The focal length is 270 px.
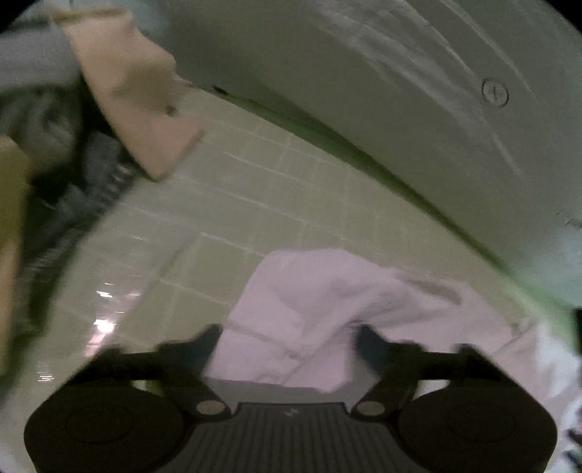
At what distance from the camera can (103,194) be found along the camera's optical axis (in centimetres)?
16.7

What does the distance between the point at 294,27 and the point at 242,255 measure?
231 mm

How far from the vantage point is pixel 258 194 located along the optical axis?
0.791ft

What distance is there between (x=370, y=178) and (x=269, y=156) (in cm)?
12.8

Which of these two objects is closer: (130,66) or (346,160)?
(130,66)

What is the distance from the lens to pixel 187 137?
0.242 meters

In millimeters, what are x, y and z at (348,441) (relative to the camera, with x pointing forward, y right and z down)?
(47, 13, 39)

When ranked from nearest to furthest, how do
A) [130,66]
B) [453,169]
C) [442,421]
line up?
[442,421], [130,66], [453,169]

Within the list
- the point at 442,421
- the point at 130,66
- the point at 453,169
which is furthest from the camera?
the point at 453,169

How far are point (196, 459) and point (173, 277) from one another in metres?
0.159

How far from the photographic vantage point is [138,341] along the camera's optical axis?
0.506ft

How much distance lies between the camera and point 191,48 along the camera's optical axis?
23.8cm

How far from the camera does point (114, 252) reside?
17.2 cm

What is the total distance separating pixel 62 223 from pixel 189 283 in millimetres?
107

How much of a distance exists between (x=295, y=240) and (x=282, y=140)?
5.13 inches

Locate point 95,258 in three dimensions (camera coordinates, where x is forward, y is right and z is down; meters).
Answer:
(0.157, -0.139, 0.000)

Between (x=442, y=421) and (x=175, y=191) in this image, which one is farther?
(x=175, y=191)

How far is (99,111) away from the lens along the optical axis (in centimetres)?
15.6

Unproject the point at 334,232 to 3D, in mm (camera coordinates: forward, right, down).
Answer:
(251, 42, -24)

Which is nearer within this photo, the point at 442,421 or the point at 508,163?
the point at 442,421

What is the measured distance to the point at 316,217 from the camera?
9.91 inches

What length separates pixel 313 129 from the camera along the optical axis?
298mm

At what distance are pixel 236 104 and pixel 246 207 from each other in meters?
0.162
